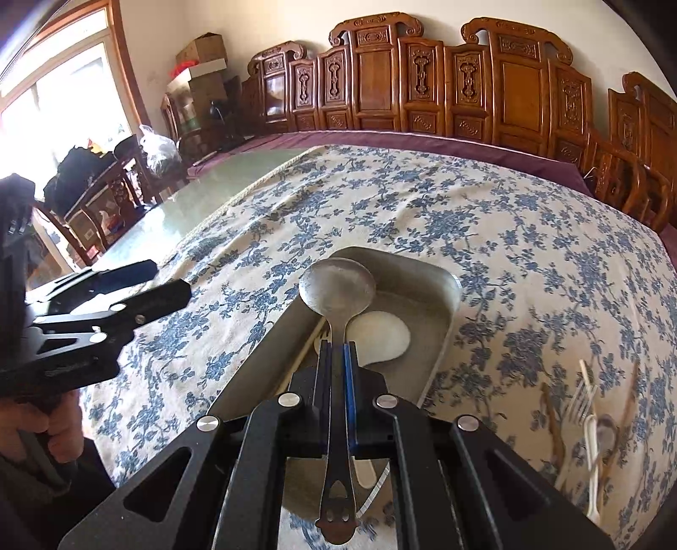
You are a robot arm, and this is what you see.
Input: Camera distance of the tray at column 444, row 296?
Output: ~8.6 inches
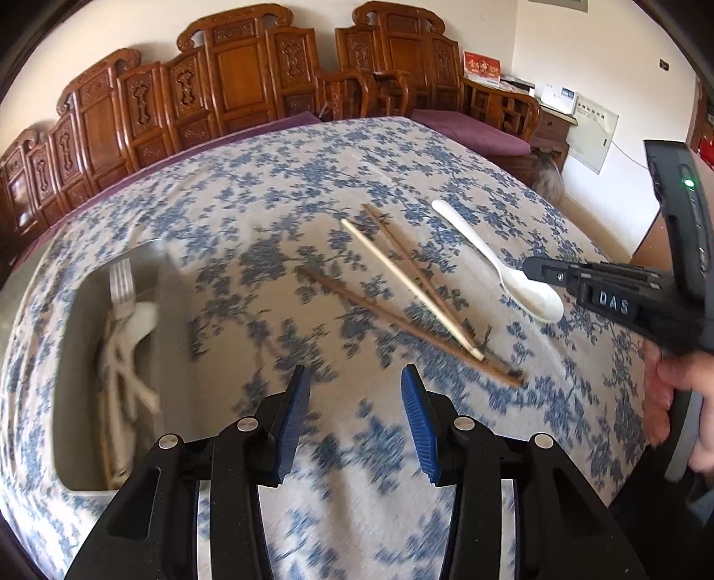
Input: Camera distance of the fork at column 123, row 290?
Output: ~7.0 inches
